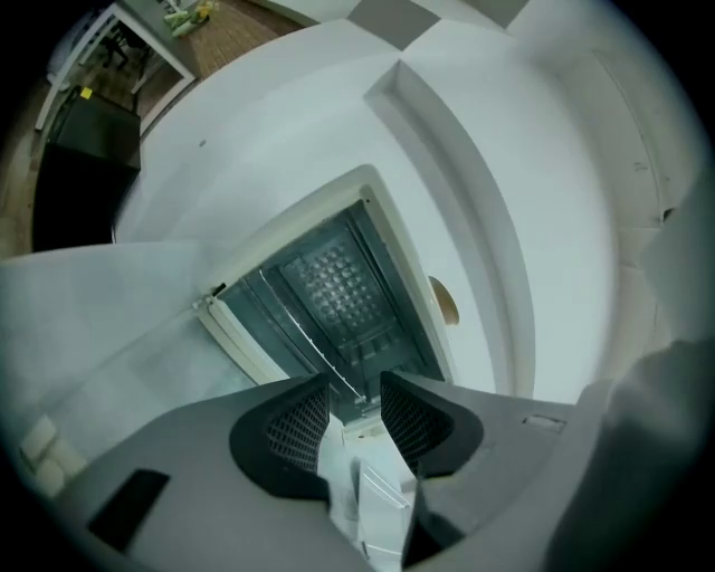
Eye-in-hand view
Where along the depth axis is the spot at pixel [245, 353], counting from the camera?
about 18.5 centimeters
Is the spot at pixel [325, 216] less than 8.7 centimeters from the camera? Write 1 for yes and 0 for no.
0
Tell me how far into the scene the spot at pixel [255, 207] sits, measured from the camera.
about 51.1 centimeters
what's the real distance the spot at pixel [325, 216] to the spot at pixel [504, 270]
about 73.1 centimeters
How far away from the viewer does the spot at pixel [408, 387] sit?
about 7.4 centimeters
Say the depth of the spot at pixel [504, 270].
about 55.2 centimeters
